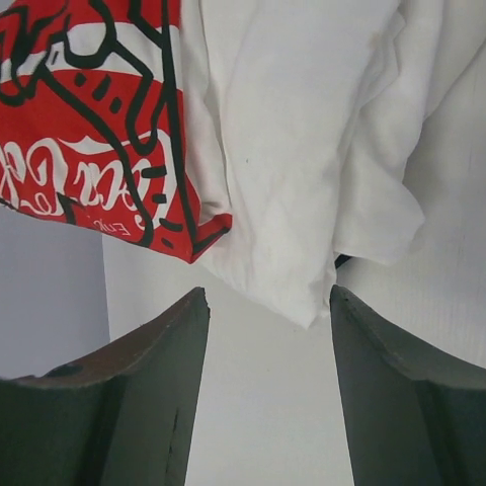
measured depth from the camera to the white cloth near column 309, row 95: 17.9 cm
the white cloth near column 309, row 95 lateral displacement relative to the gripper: 2.0 cm right
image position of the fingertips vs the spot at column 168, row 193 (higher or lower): lower
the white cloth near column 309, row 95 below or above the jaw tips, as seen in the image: above
